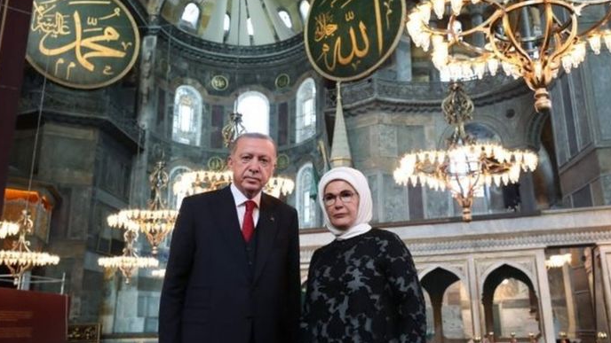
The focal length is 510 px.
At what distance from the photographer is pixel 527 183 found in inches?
534

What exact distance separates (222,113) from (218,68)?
1910 millimetres

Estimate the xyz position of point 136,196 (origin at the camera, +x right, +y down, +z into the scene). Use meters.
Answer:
(-5.52, 0.81, 16.84)

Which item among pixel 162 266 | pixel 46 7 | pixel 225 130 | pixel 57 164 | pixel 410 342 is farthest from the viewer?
pixel 162 266

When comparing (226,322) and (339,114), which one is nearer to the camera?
(226,322)

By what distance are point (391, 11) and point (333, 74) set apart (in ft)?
6.41

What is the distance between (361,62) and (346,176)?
34.2ft

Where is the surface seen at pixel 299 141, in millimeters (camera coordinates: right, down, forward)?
(-217, -1158, 19586)

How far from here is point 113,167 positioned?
625 inches

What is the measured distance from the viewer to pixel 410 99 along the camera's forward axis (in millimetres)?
13881

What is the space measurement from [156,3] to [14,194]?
9.23 metres

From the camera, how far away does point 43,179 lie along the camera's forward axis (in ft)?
45.3

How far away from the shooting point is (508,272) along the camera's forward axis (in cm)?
783

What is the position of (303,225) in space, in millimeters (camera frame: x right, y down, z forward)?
(-76, 1937, 18353)

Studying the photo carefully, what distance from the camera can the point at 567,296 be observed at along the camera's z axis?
12.1 m

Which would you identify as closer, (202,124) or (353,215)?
(353,215)

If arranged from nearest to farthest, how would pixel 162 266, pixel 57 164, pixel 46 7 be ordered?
pixel 46 7 → pixel 57 164 → pixel 162 266

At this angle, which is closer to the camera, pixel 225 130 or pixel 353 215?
pixel 353 215

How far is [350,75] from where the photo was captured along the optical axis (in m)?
11.9

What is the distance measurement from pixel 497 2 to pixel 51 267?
12654 mm

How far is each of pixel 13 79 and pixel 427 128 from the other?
9.86 metres

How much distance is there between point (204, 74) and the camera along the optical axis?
68.1 ft

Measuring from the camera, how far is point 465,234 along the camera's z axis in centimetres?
720
